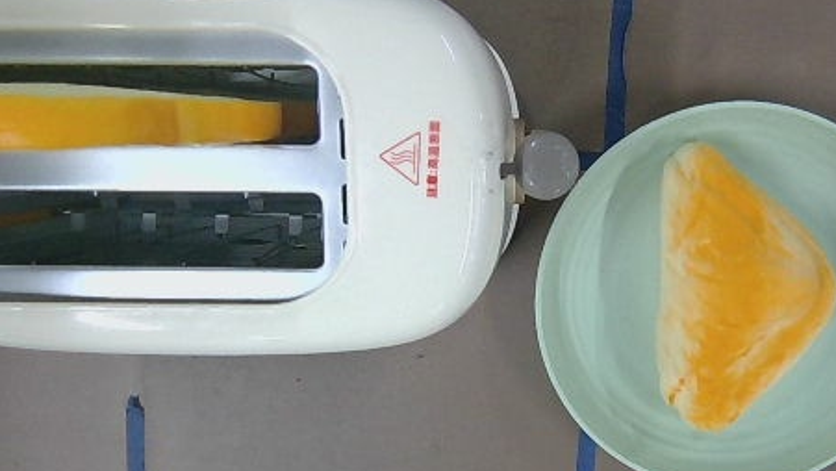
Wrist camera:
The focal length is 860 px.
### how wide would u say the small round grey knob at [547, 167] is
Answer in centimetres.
about 2.1 cm

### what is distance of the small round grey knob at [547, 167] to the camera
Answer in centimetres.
about 30.8 cm

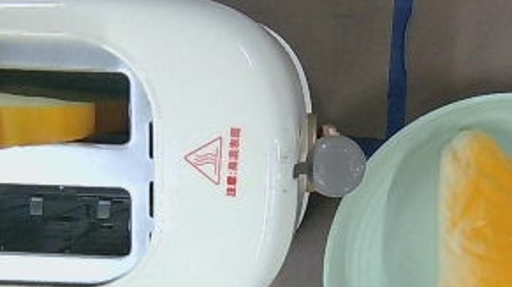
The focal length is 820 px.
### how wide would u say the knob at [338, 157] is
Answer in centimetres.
about 2.3 cm

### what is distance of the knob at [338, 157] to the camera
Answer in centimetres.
about 32.1 cm

